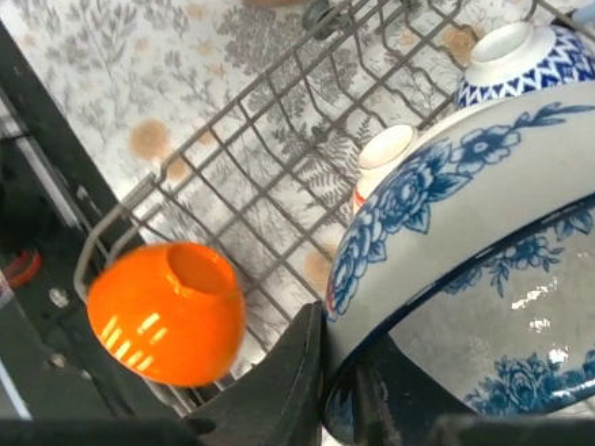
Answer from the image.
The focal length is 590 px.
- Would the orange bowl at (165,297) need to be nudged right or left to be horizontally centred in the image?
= right
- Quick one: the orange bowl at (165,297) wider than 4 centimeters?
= yes
